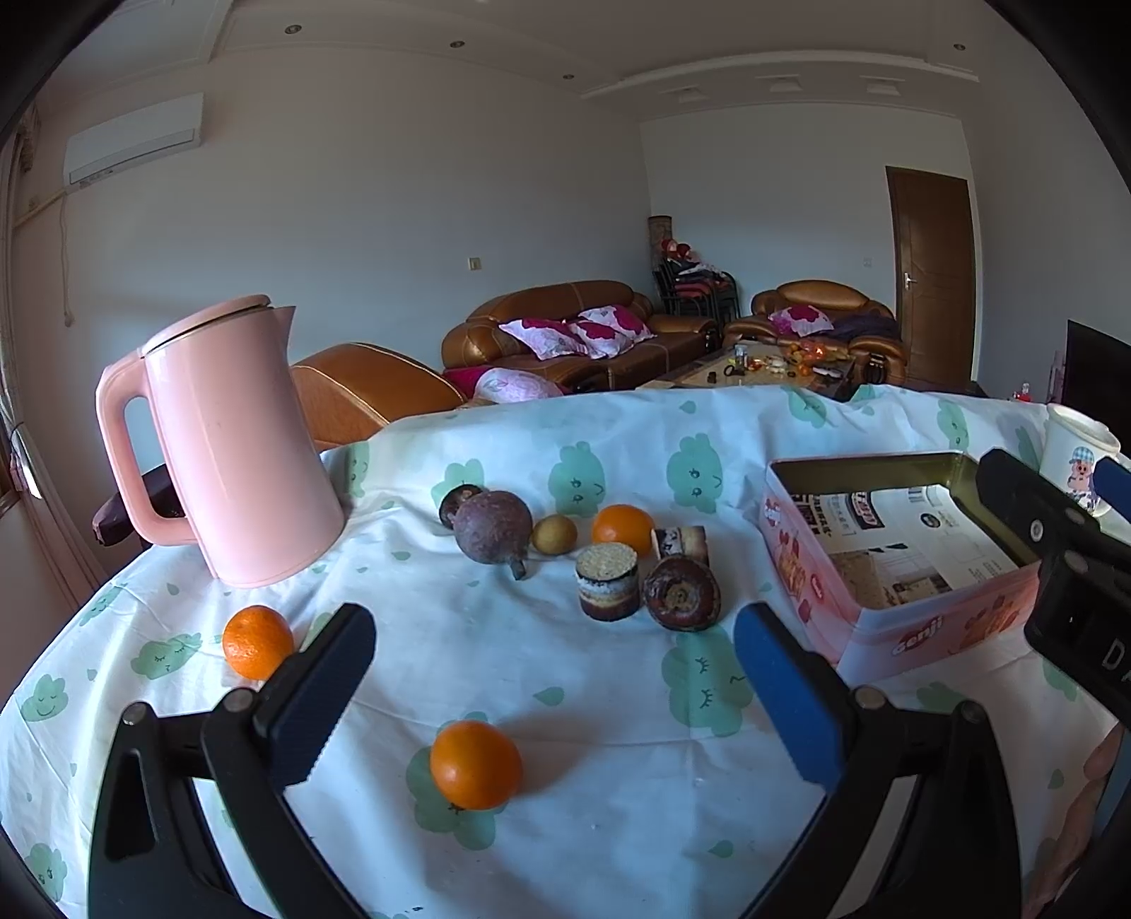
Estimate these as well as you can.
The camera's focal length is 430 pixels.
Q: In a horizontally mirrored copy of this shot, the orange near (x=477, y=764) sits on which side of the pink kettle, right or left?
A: Left
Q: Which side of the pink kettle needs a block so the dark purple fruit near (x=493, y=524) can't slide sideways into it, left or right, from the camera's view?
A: Right
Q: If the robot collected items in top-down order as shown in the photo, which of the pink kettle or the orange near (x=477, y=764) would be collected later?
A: The orange
